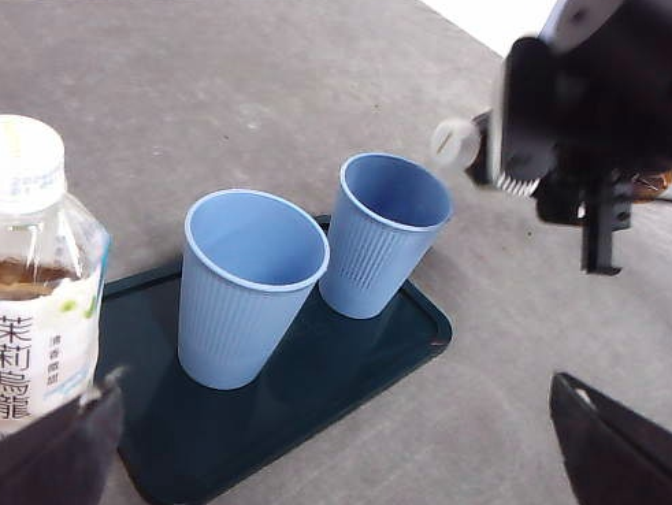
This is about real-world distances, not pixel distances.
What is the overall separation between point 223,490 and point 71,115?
1.241 feet

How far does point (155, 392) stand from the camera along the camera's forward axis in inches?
15.18

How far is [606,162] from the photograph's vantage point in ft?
1.09

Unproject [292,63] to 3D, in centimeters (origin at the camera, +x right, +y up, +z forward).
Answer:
(-5.5, 23.8, 78.1)

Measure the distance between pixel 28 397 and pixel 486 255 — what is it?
45.9 cm

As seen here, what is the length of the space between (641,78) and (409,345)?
261 mm

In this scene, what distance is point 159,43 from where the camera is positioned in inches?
28.13

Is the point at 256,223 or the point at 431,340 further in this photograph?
the point at 431,340

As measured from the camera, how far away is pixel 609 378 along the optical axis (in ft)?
1.74

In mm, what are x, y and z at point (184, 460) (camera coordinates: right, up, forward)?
(-87, -119, 359)

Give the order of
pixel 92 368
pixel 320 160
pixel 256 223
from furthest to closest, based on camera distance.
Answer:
pixel 320 160 > pixel 256 223 > pixel 92 368

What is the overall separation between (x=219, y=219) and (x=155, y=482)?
0.498 feet

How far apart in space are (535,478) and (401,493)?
0.10 meters

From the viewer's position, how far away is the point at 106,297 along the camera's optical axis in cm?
42.7

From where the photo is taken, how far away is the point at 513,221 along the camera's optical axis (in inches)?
26.35

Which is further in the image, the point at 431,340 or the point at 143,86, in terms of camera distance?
the point at 143,86

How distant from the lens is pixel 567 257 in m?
0.65

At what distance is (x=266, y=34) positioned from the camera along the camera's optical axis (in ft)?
2.69

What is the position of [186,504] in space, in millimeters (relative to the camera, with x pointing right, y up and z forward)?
(-81, -136, 340)

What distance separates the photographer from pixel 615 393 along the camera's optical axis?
20.40 inches

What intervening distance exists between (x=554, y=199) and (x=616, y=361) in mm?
235

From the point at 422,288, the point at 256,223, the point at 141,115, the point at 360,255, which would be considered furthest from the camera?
the point at 141,115
